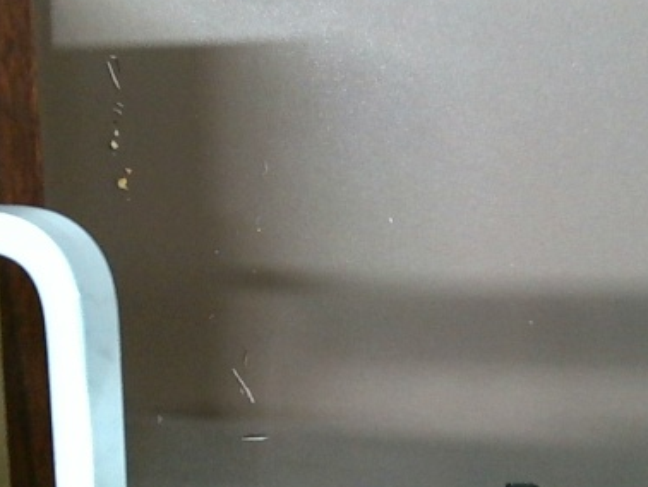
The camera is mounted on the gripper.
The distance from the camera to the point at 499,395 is 27.0 centimetres.
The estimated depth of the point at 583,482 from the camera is 26.8 centimetres.
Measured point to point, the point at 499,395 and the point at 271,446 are 10.1 centimetres apart.
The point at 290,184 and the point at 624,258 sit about 13.6 centimetres from each other.
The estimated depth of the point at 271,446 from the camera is 29.2 centimetres.
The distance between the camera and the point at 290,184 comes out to 27.5 centimetres.
